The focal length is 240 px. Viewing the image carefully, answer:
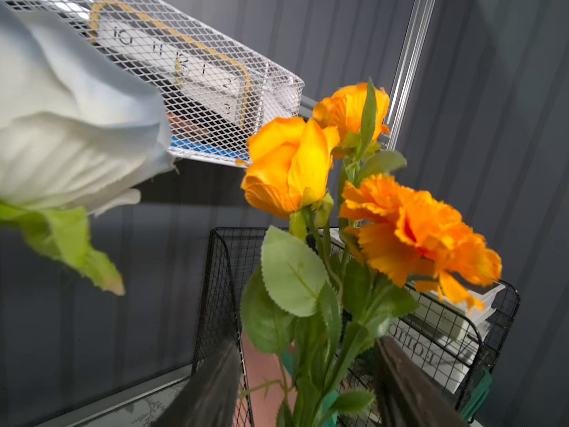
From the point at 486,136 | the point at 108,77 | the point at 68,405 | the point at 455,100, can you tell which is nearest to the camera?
the point at 108,77

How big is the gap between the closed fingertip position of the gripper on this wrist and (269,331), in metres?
0.066

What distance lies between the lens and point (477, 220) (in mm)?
445

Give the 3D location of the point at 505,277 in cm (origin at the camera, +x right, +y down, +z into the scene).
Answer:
(41.0, 11.2, 40.9)

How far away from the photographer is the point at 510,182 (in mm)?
405

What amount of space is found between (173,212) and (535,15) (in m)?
0.684

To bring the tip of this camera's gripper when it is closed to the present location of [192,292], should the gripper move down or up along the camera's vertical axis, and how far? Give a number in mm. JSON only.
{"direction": "down", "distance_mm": 74}

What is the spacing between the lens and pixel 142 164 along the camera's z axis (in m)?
0.090

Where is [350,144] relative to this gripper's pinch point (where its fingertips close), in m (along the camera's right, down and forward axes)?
(0.040, -0.097, 0.074)

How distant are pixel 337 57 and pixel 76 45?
0.459 metres

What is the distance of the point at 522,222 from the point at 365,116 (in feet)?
1.418

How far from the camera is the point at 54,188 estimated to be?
0.077 m

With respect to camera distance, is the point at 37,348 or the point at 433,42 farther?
the point at 433,42

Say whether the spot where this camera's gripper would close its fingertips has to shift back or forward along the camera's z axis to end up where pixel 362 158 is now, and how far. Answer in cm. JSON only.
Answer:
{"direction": "forward", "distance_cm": 7.6}

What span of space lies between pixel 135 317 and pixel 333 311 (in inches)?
14.07

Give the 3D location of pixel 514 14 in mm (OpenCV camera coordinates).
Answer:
(424, -343, 406)

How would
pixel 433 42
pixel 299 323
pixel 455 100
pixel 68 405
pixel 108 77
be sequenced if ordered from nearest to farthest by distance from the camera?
1. pixel 108 77
2. pixel 299 323
3. pixel 68 405
4. pixel 455 100
5. pixel 433 42

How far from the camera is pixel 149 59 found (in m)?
0.232

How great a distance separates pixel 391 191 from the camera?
102mm

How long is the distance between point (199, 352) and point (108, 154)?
0.444 meters

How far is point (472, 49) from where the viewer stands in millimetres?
454

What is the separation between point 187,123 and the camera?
232mm

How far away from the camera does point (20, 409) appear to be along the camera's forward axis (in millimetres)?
323

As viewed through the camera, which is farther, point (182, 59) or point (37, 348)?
point (37, 348)

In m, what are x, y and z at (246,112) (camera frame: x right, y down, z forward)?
(-0.040, -0.103, 0.267)

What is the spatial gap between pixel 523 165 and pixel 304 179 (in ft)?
1.605

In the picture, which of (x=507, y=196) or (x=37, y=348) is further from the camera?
(x=507, y=196)
